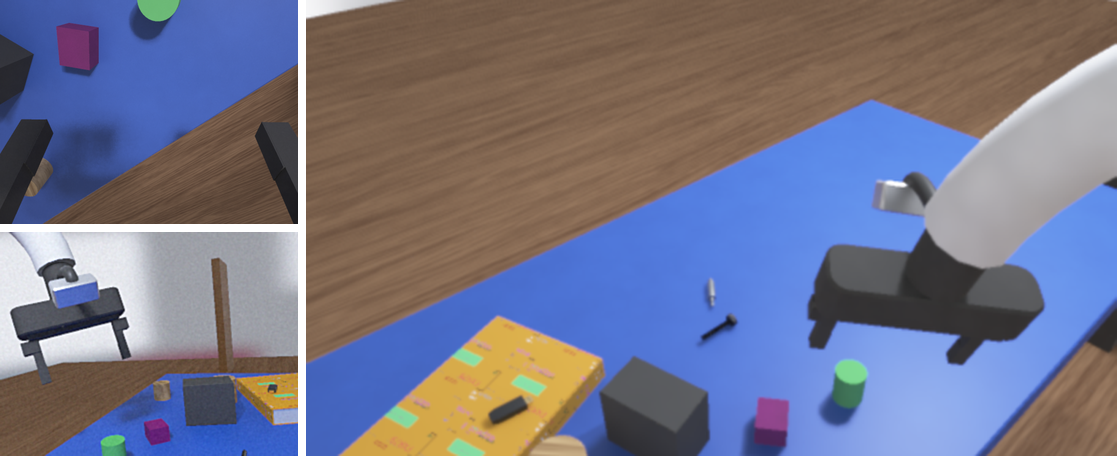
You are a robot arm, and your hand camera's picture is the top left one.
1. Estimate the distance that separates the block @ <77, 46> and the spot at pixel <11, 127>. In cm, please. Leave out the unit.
16.8
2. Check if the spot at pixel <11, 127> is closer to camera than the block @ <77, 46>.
No
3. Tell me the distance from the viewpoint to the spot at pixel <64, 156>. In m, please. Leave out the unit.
0.294
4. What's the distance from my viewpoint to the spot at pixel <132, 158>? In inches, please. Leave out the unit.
10.8
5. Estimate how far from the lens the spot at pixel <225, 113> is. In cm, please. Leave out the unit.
98.4
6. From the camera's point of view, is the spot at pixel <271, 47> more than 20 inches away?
No
